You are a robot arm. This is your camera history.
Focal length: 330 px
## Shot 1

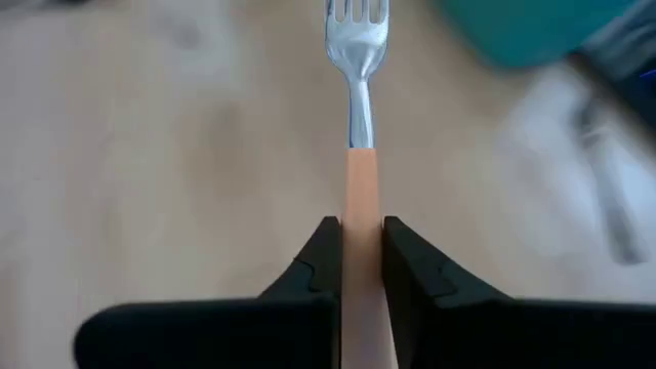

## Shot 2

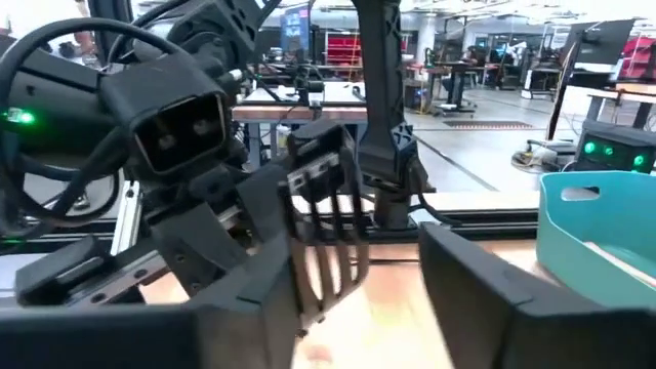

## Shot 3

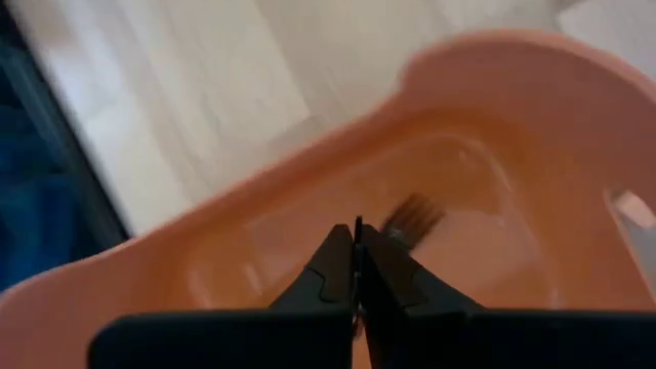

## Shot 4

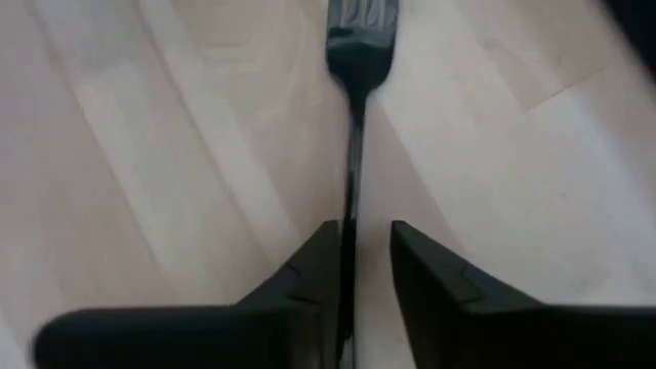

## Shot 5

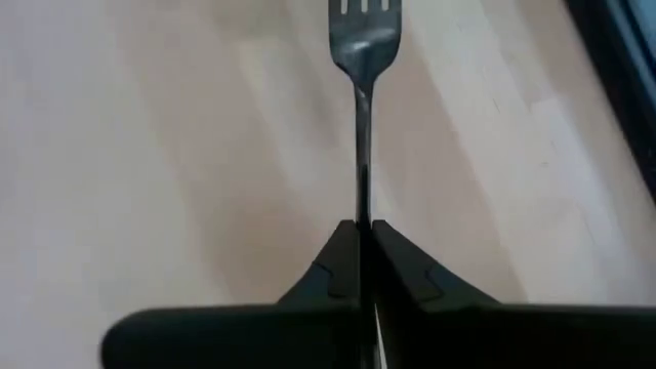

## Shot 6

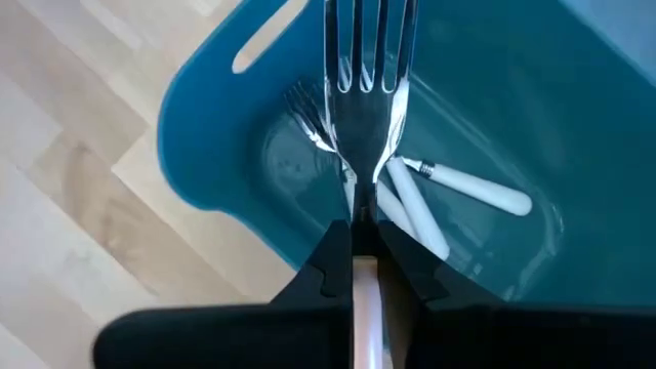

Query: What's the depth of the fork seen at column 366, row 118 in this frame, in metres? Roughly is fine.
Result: 0.10
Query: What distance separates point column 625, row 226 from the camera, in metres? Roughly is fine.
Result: 0.22
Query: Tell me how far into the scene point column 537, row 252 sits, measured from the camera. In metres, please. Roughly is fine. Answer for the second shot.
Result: 0.45
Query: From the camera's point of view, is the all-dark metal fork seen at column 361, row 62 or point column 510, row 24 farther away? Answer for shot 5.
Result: point column 510, row 24
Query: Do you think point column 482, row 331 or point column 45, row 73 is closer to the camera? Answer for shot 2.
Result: point column 482, row 331
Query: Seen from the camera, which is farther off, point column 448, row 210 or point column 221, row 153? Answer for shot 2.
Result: point column 448, row 210
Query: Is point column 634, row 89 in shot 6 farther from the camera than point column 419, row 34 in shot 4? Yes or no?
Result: yes
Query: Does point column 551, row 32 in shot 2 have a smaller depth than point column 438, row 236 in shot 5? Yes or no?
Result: no
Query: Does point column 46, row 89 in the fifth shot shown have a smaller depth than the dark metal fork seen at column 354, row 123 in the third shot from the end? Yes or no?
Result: no
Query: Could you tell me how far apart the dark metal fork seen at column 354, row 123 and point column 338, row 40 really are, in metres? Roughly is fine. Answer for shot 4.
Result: 0.03
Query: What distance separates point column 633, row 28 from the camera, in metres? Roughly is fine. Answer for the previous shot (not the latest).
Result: 0.18
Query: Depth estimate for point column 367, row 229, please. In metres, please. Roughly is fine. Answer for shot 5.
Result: 0.10
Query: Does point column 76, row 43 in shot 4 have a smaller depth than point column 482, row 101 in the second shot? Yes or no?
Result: yes
